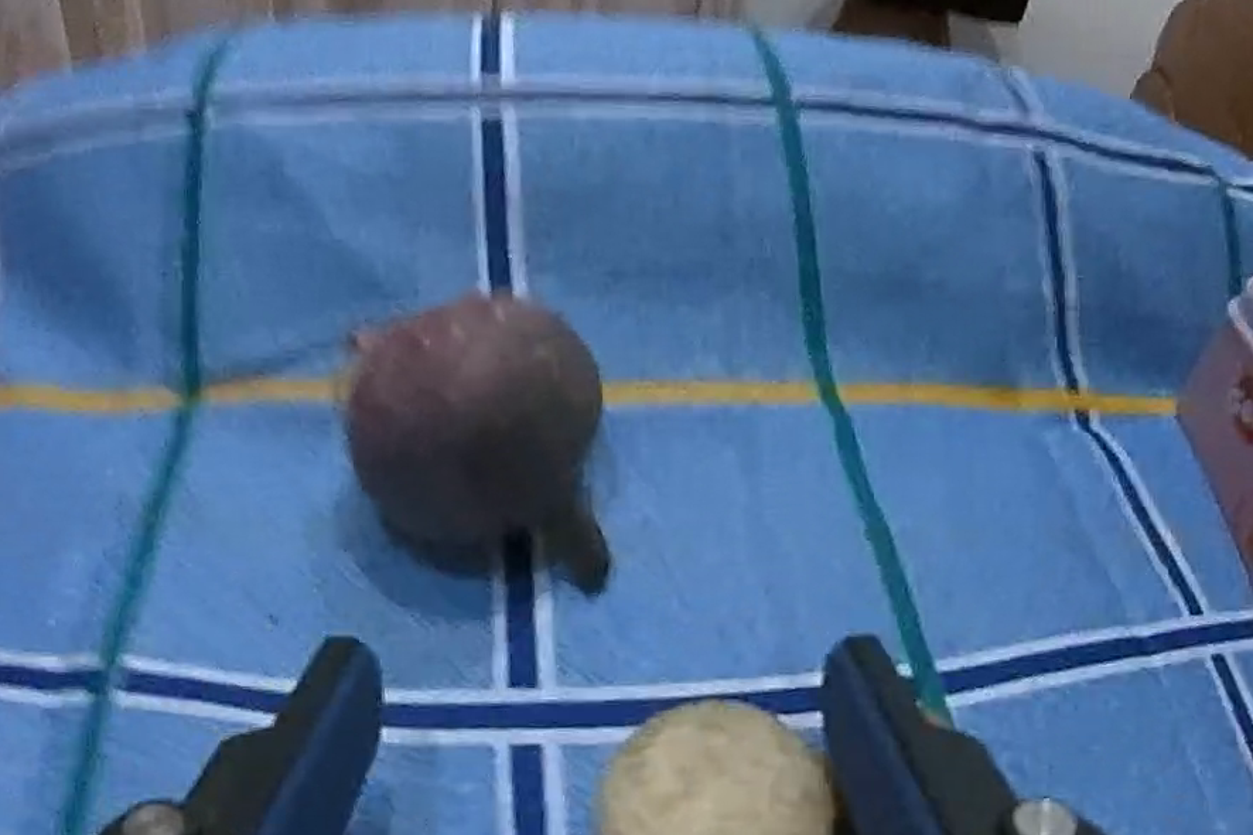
Could you check which is nearer to the camera, the cloth or the pale round fruit at (714, 825)? pale round fruit
Ignore everything else; how wide is the purple fruit at (474, 440)? I need it in metres. 0.046
Compute the depth of the purple fruit at (474, 440) in camera coordinates. I need it in metres. 0.149
